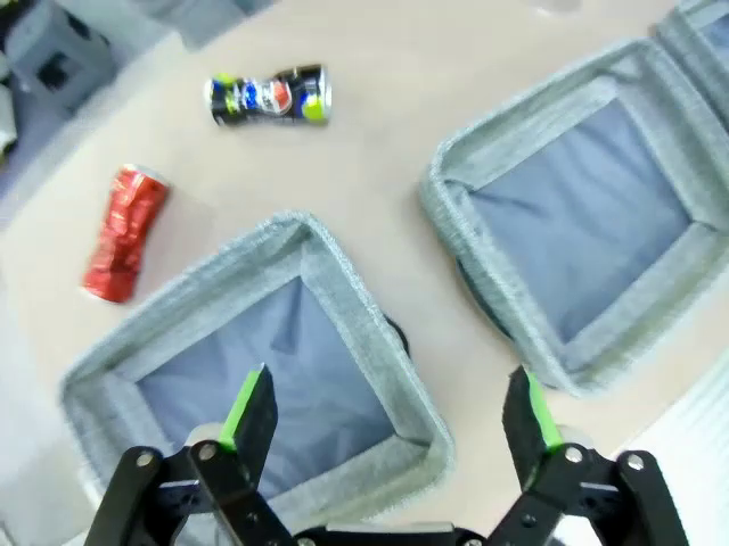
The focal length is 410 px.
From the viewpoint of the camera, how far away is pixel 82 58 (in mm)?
1190

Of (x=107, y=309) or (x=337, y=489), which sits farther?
(x=107, y=309)

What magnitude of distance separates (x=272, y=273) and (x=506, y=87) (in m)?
0.285

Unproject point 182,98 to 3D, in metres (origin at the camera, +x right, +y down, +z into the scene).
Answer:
(-0.199, -0.193, 0.383)

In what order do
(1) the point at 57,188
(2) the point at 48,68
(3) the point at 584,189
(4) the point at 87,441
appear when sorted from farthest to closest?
(2) the point at 48,68, (1) the point at 57,188, (3) the point at 584,189, (4) the point at 87,441

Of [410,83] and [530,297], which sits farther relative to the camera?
[410,83]

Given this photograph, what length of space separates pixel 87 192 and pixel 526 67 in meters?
0.493

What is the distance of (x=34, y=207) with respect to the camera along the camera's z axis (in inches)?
15.35

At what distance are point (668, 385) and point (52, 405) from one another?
675mm

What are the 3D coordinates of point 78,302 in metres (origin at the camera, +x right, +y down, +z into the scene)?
(-0.319, 0.026, 0.375)

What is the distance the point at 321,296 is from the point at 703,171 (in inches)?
15.81

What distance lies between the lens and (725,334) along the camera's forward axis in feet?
1.081

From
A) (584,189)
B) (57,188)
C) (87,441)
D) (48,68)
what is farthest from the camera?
(48,68)

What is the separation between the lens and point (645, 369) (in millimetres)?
335

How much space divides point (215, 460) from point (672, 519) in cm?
10.7

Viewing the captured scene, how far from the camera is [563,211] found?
0.347 meters

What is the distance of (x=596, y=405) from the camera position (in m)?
0.336

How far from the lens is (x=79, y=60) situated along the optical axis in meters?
1.186

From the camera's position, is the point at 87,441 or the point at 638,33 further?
the point at 638,33

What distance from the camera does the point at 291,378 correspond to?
0.351m

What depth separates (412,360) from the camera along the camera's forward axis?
13.75 inches

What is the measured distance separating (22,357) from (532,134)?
0.626m

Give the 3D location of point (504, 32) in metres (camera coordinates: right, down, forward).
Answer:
(0.142, -0.260, 0.367)
